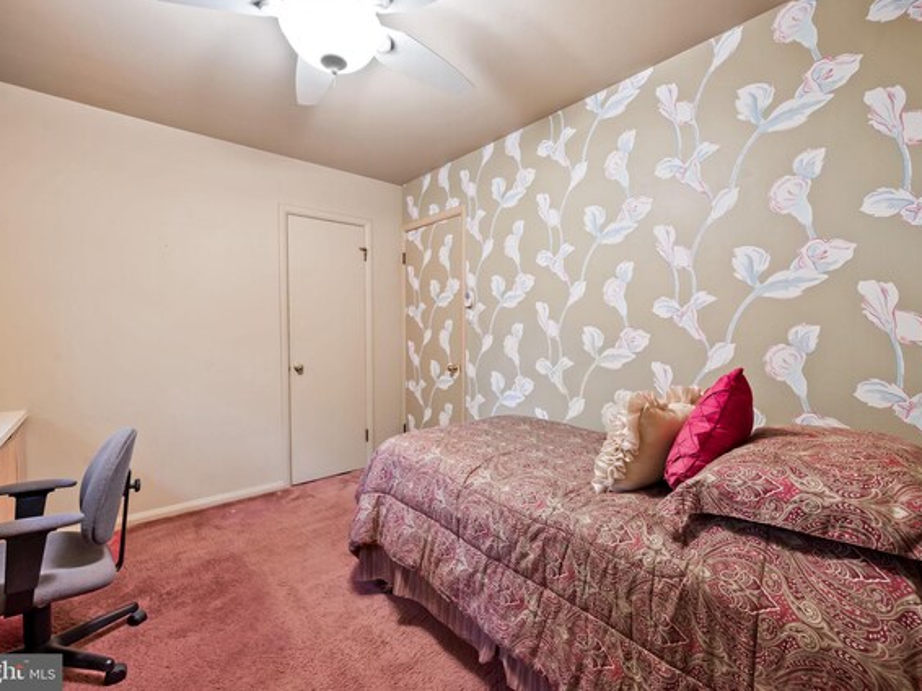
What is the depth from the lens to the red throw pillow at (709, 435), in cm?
125.3
